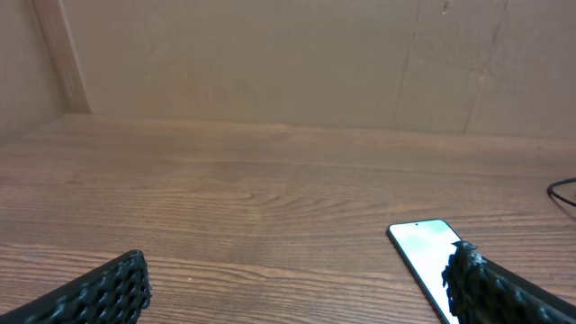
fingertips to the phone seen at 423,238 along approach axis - 18 cm.
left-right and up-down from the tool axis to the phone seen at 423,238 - Right by 15 cm; down by 15 cm.
